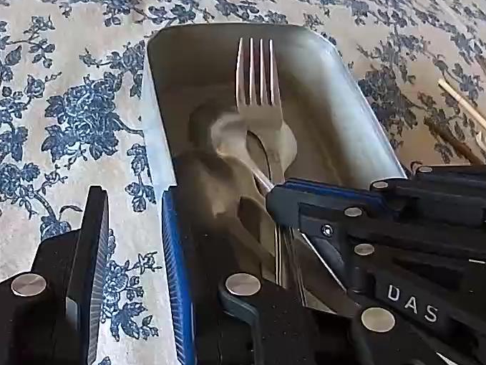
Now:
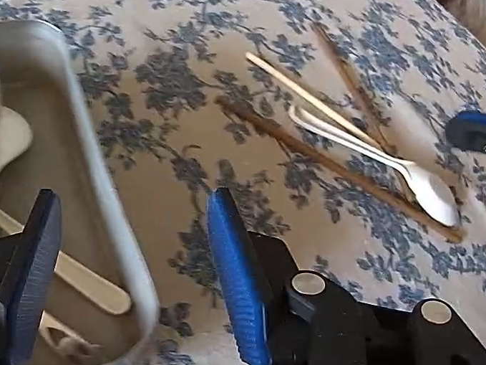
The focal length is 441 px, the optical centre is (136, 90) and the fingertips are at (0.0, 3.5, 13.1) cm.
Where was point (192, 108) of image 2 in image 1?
[409, 127]
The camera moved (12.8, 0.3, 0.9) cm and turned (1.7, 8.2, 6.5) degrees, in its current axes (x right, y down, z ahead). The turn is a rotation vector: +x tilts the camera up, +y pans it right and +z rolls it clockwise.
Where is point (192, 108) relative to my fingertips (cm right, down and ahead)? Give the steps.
Same point in image 1: (409, 127)
Lens distortion: too large to triangulate
Depth by eye ≈ 30.6 cm
Right of the camera = (x - centre x) · depth / focal length = (192 - 136) · 30.6 / 441 = 3.9 cm
Down from the camera = (y - centre y) · depth / focal length = (108 - 90) · 30.6 / 441 = 1.2 cm
From the fingertips = (right, down, depth) - fingertips = (3.9, 1.2, 30.6) - (0.0, 3.5, 13.1) = (3.9, -2.3, 17.5) cm
Between the fingers? no
